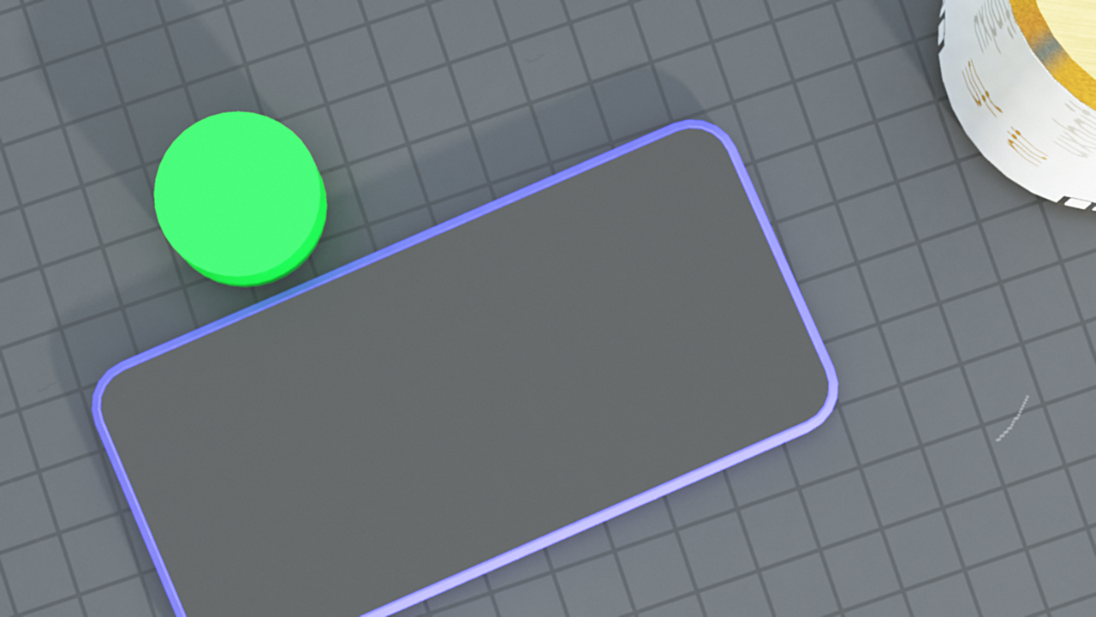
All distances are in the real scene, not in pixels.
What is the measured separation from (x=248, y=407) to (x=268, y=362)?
0.010m

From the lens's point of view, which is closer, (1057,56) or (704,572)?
(1057,56)

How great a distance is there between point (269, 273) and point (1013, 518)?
0.169 meters

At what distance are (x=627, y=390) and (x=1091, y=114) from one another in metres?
0.134

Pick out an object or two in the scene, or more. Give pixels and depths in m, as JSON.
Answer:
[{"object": "cylinder", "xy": [241, 199], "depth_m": 0.716}]

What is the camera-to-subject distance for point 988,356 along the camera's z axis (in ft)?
2.406

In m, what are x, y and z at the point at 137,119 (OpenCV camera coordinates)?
(-0.090, -0.041, 0.739)

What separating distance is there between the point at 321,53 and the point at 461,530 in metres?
0.109

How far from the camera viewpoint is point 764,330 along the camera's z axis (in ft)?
2.381

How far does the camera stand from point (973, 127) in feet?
2.370

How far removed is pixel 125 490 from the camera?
28.49 inches

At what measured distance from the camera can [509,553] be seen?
28.39 inches

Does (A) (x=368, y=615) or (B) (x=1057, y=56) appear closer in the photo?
(B) (x=1057, y=56)

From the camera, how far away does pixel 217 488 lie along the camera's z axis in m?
0.722

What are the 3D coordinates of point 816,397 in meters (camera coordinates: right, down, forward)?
(0.058, 0.019, 0.724)

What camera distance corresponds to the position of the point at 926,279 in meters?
0.735

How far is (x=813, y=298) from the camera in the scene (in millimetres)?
735
